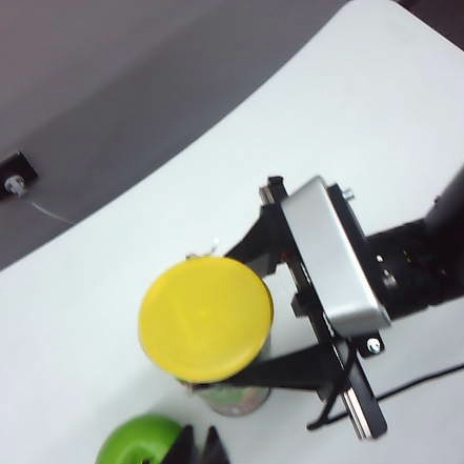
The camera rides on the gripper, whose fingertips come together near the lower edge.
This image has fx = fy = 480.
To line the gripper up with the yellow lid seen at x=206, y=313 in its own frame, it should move 1 cm to the left and 7 cm down.
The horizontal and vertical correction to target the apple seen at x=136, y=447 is 8 cm to the left and 23 cm down.
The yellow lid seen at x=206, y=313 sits 17 cm from the gripper's fingertips.
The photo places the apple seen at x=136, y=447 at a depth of 37 cm.
